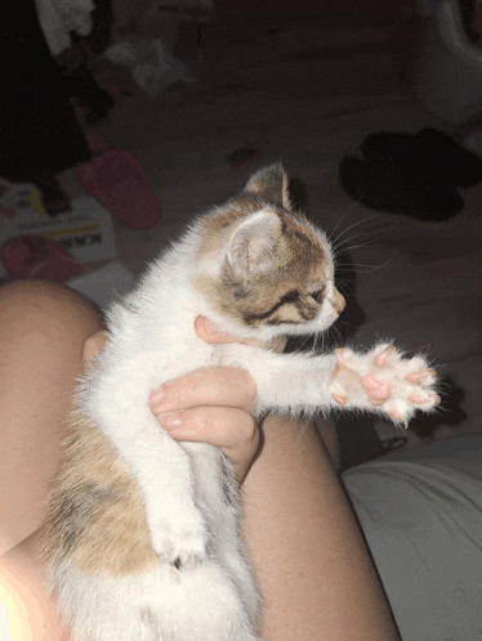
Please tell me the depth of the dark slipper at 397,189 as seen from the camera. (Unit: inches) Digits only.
44.8
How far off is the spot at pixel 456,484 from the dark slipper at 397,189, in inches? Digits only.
26.1
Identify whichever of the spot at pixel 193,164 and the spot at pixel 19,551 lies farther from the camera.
spot at pixel 193,164
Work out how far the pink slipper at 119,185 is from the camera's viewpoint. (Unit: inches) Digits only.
42.6
